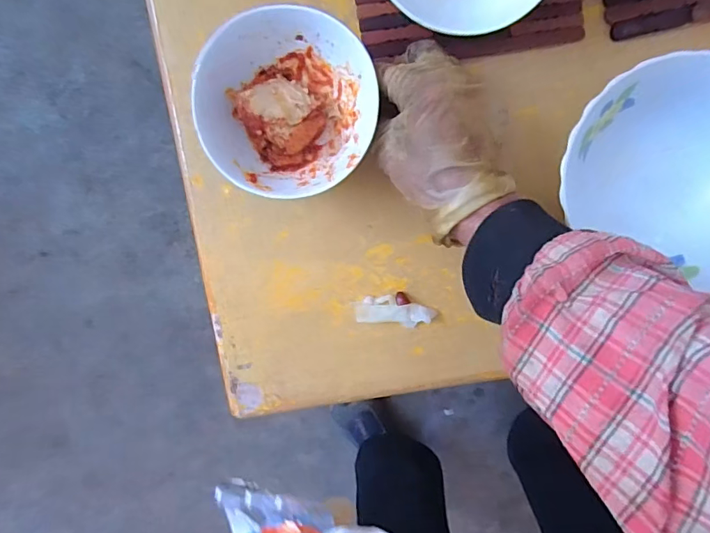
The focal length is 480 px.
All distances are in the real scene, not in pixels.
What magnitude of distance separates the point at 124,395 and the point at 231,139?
2.346 feet

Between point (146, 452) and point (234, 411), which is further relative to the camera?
point (146, 452)

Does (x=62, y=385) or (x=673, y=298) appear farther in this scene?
(x=62, y=385)

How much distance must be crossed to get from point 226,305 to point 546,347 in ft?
0.745

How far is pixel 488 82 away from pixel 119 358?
783 millimetres

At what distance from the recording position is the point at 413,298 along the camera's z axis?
0.358 meters

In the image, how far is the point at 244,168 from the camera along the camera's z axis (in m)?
0.306

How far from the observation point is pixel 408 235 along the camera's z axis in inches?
13.93

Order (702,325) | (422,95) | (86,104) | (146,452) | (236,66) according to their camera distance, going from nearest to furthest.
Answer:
(702,325)
(422,95)
(236,66)
(86,104)
(146,452)

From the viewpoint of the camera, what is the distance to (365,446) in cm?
79.4

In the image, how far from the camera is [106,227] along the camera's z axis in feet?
2.653

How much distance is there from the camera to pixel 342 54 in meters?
0.297

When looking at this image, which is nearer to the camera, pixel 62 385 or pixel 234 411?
pixel 234 411

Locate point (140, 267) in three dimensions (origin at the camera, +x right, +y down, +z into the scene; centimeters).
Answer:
(-38.0, 0.1, 84.1)

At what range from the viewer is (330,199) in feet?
1.146

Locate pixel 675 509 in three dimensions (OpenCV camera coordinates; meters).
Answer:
(0.131, 0.100, 0.204)

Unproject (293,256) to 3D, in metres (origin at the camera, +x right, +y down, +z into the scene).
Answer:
(-0.046, -0.008, 0.355)

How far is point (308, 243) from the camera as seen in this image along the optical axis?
35.4cm

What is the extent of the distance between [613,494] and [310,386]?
21.1 centimetres

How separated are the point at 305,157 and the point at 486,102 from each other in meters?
0.121

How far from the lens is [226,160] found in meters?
0.299

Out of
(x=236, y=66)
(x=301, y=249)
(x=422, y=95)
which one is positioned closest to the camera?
(x=422, y=95)

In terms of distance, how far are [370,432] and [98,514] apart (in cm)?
54.6
